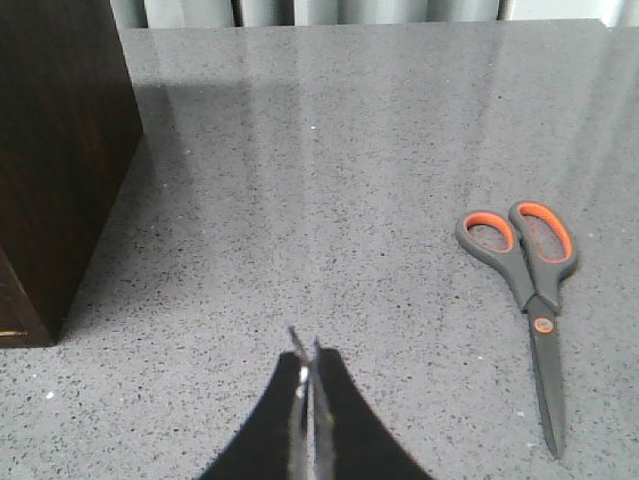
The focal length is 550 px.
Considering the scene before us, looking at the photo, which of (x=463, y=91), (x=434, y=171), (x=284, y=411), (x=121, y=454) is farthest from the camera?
(x=463, y=91)

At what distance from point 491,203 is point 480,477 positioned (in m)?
0.222

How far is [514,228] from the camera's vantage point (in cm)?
40.9

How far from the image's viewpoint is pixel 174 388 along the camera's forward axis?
0.319 metres

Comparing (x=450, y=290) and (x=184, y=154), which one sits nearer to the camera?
(x=450, y=290)

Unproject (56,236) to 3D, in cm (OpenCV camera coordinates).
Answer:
(-16.4, -0.2, 34.5)

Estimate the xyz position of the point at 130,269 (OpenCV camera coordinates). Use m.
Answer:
(-0.133, 0.020, 0.391)

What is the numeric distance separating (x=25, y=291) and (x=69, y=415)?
0.073 metres

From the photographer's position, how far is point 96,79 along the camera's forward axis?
0.410 meters

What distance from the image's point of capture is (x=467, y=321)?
352mm

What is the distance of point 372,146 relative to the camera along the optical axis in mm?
501

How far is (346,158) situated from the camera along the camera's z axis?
48.9 centimetres

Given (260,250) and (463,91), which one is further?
(463,91)

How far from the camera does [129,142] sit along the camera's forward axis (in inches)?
19.14

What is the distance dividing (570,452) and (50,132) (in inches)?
13.44

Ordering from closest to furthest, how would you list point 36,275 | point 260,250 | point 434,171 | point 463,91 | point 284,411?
point 284,411 < point 36,275 < point 260,250 < point 434,171 < point 463,91

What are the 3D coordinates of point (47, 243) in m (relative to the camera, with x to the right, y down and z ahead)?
(-0.163, 0.002, 0.333)

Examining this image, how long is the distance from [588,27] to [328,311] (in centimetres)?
53.3

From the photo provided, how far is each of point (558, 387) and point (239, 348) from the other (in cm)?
18.3

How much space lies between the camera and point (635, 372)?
323mm

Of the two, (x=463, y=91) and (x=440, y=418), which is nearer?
(x=440, y=418)

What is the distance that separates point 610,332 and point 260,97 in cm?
38.6

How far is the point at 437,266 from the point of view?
0.387 metres
